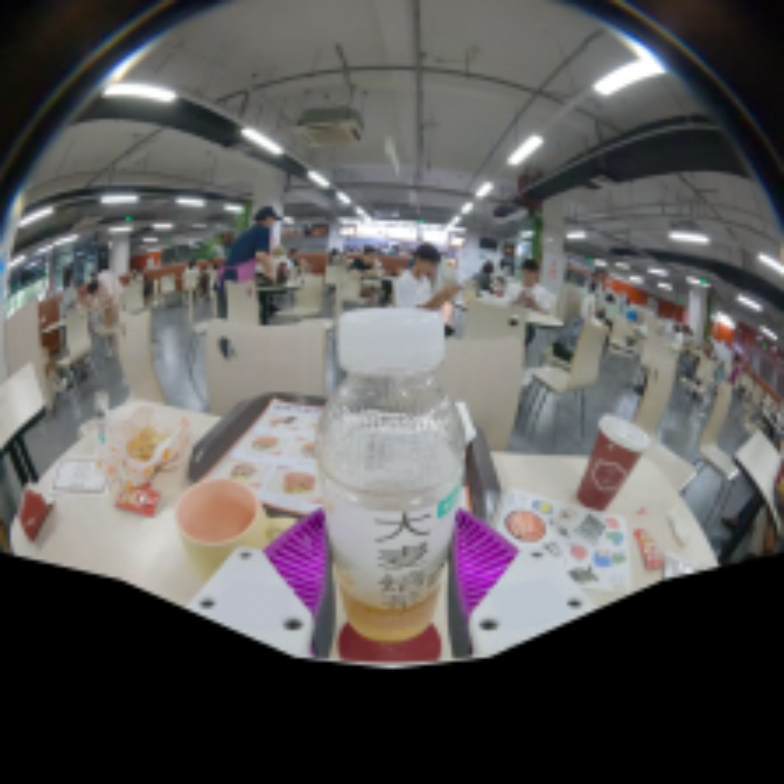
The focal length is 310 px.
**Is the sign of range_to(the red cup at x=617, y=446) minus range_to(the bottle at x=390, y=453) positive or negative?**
Positive.

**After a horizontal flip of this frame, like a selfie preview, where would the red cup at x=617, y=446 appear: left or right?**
Left.

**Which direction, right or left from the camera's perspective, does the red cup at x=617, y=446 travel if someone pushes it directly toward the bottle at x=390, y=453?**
Left.

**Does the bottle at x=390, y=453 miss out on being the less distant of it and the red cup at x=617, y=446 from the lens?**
No.

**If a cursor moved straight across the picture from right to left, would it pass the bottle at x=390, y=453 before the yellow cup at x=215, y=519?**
Yes.

